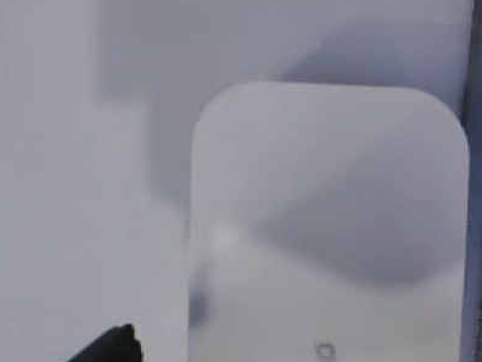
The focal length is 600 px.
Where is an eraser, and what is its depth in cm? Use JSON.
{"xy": [329, 330], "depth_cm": 13.7}
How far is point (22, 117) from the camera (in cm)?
16.1
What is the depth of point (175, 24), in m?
0.158
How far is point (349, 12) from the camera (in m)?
0.159
